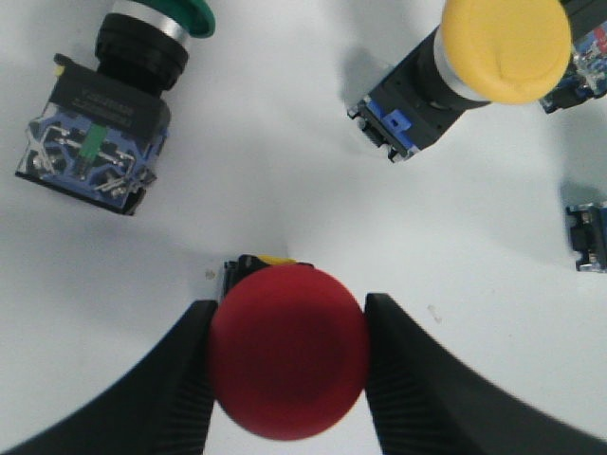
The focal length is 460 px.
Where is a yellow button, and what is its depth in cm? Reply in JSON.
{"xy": [504, 47], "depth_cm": 12.7}
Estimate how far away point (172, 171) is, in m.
0.193
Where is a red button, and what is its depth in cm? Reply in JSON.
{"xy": [287, 364], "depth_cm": 9.6}
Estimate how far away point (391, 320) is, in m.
0.098
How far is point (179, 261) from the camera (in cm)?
19.1
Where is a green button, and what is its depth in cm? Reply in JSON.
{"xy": [113, 115], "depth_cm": 15.9}
